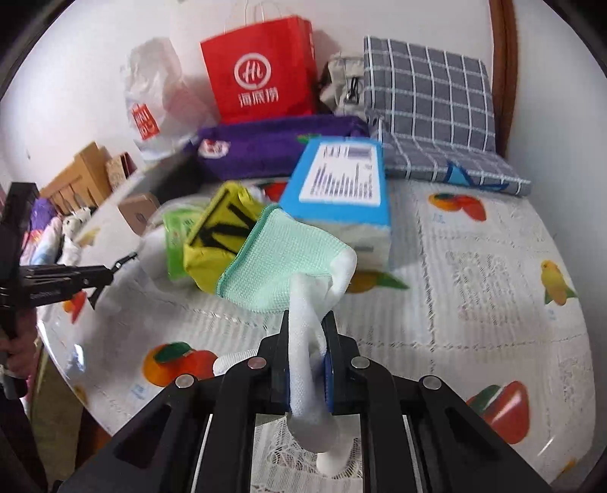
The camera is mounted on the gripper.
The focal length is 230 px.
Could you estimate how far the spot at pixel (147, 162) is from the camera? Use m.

0.513

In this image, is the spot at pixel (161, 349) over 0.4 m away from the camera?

No

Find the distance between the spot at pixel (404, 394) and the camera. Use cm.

6.4

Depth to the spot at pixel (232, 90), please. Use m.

0.411

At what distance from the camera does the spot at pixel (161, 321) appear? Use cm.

18.4

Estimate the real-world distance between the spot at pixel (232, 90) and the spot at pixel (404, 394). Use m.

0.586

